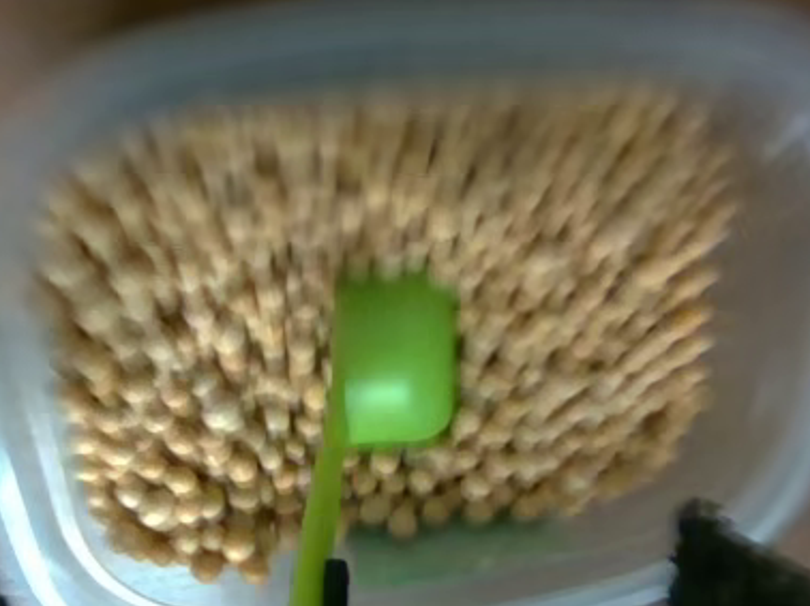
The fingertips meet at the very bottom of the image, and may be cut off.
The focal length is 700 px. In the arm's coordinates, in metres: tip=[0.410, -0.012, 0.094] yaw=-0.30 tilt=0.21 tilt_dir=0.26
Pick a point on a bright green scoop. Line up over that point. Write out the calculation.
Bright green scoop: pixel (393, 399)
Spot straight below the gripper: (275, 448)
Error right in the picture ~ 0.024 m
Error up in the picture ~ 0.010 m
Picture right, in the arm's axes = (cos(yaw), sin(yaw)) = (cos(-0.30), sin(-0.30)) = (0.955, -0.296)
Picture up, in the arm's axes = (-sin(yaw), cos(yaw)) = (0.296, 0.955)
Move = error right * picture right + error up * picture up = 0.024 * (0.955, -0.296) + 0.010 * (0.296, 0.955) = (0.026, 0.002) m
Goal = tip + move = (0.410, -0.012) + (0.026, 0.002) = (0.436, -0.010) m
Distance to move = sqrt(0.026**2 + 0.002**2) = 0.026 m
Lined up already (within 0.02 m)? 0.026 >= 0.02, so no
